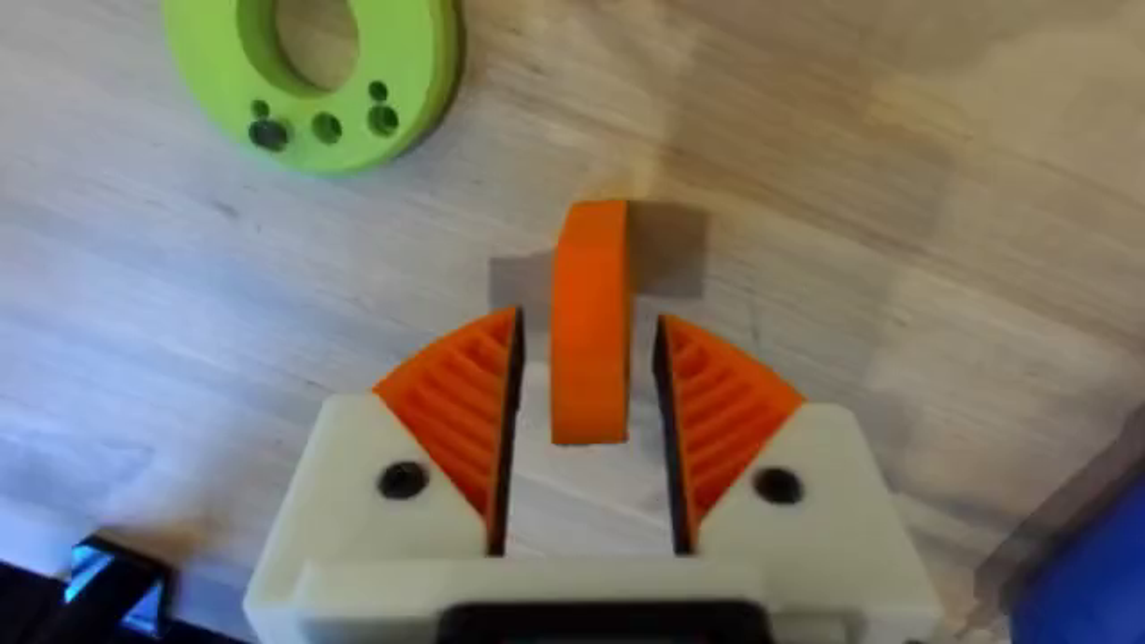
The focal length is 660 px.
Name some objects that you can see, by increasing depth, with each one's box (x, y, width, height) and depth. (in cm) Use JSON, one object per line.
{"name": "orange block", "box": [551, 200, 81, 245], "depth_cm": 16.2}
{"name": "green ring", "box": [163, 0, 299, 174], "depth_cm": 20.1}

